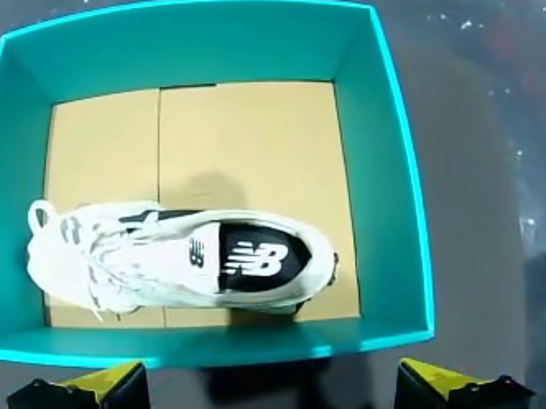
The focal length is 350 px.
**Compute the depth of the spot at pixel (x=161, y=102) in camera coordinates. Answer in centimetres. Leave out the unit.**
38

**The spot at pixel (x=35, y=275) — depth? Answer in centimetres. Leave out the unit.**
27

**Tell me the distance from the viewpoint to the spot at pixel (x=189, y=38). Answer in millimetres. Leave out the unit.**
313

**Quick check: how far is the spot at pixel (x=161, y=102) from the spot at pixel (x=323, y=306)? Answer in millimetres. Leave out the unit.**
293

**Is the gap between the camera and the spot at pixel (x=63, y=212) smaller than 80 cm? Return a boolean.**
true

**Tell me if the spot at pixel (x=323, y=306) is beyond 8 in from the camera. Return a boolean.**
true

